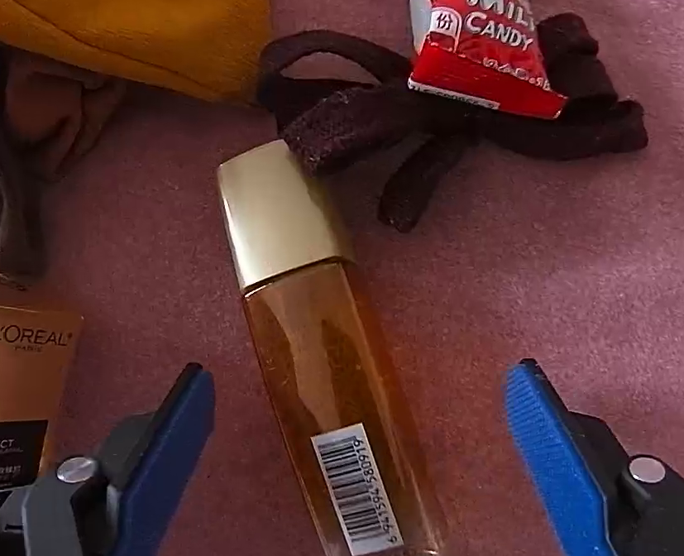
### Tell me the distance between the camera and the point at (x=265, y=504). I need it in centimetres.
That's 13.7 cm.

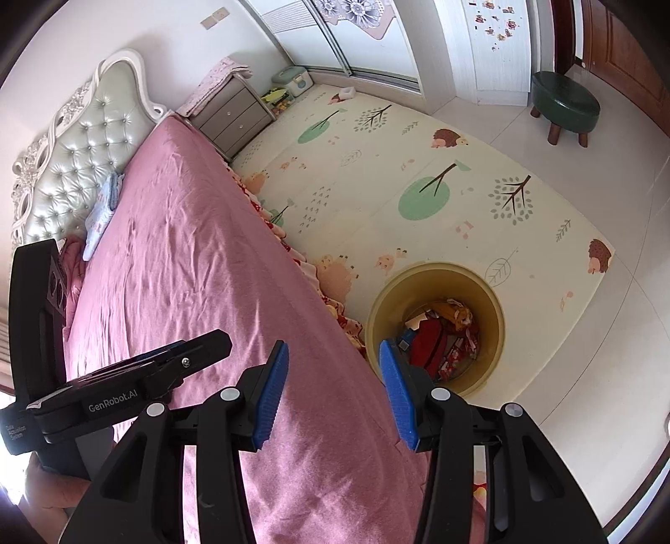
### Tell me the distance between the camera and the point at (x=397, y=111). I need it in centimetres.
That's 102.7 cm.

